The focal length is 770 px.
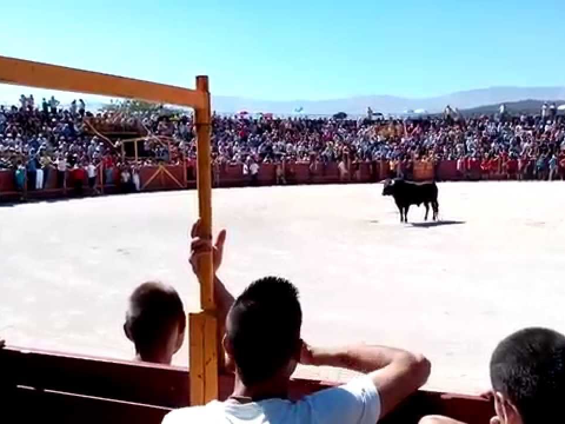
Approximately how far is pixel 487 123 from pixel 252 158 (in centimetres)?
1669

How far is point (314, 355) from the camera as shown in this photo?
7.43 feet

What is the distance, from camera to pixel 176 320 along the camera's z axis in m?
2.91

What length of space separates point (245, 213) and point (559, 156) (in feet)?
65.8

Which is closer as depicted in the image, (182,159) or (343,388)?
(343,388)

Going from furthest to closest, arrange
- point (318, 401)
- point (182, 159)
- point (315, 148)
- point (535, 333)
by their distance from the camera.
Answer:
point (315, 148), point (182, 159), point (318, 401), point (535, 333)

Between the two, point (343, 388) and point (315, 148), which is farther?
point (315, 148)

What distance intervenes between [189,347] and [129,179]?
92.0ft

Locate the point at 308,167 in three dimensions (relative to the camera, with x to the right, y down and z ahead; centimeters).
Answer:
(118, -200, 3467)

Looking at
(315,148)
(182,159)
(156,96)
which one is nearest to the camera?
(156,96)

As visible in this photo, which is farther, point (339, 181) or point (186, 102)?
point (339, 181)

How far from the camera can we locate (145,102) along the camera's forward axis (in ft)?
8.12

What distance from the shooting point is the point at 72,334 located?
717cm

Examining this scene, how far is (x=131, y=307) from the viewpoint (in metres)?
2.87

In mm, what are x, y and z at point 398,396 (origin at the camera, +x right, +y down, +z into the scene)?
(300, 479, 1987)

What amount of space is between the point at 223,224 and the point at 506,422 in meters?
14.9

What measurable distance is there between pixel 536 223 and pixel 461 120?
105ft

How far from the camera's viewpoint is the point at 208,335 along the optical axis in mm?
2310

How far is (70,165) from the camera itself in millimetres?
29741

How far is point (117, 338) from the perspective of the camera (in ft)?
22.8

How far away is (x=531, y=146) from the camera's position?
3734 centimetres

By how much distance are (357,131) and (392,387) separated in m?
44.4

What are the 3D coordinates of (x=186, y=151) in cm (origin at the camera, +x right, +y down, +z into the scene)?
(-444, -281, 3568)
